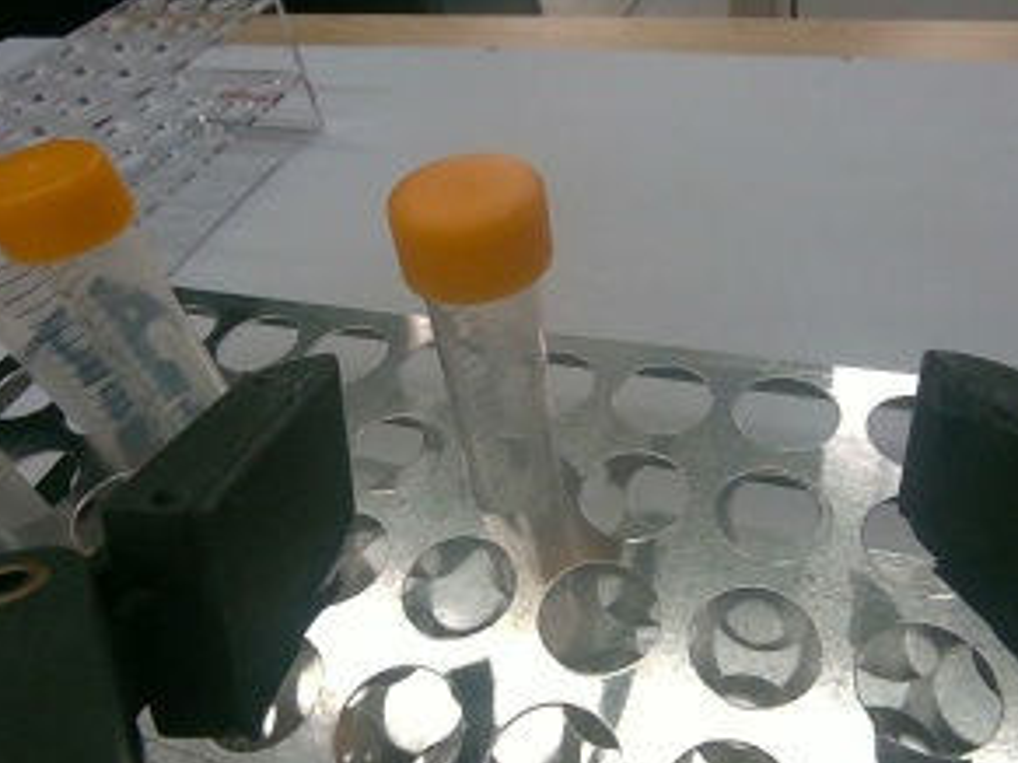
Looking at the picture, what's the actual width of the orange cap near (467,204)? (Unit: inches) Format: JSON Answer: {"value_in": 0.8}
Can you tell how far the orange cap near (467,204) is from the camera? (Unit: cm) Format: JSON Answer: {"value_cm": 9.9}
